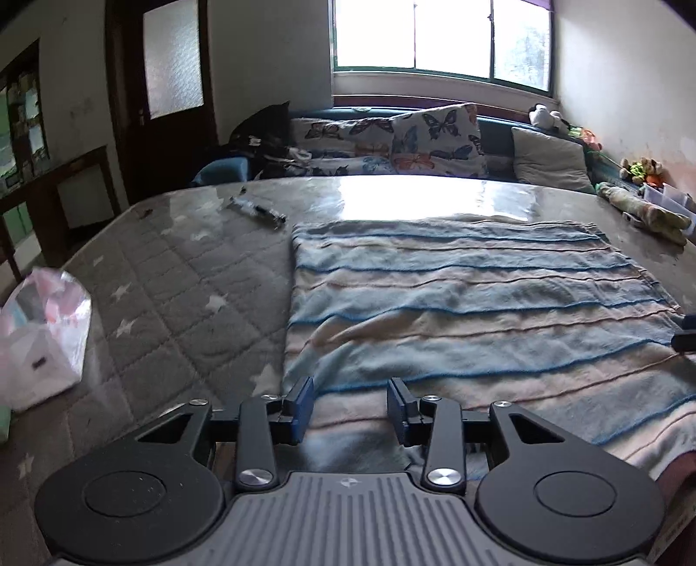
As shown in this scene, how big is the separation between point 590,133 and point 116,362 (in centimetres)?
295.9

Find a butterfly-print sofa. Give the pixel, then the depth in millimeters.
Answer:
[391,144], 1690 millimeters

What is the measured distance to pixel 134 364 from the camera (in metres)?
0.201

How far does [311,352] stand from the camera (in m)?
0.195

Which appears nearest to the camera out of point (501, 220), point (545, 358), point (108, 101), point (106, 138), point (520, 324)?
point (545, 358)

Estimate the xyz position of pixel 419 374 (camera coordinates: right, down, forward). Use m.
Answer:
(0.041, 0.041, 0.189)

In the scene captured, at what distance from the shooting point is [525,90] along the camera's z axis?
2.181m

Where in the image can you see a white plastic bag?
(44, 335)

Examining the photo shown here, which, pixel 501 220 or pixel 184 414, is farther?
pixel 501 220

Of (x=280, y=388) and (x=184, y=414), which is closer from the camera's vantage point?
(x=184, y=414)

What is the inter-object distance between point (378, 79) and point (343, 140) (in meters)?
1.034

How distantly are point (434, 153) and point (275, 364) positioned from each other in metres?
1.851

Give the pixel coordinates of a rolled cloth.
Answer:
(643, 213)

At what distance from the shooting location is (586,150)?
1.711 metres

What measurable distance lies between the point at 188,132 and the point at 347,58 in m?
1.432

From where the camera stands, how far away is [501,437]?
0.242ft

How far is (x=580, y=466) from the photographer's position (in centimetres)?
5.2

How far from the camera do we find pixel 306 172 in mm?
1494

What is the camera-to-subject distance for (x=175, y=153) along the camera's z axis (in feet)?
6.459

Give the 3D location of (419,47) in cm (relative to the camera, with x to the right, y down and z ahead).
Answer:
(57.9, -220.4, 206.1)

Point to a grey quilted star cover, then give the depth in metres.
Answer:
[173,287], 0.281 metres
